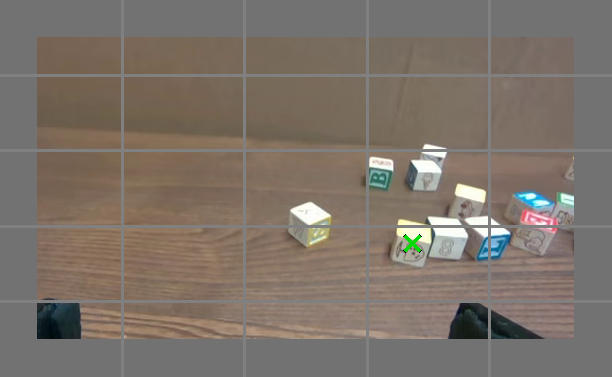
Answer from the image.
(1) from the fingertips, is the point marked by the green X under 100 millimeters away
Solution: no
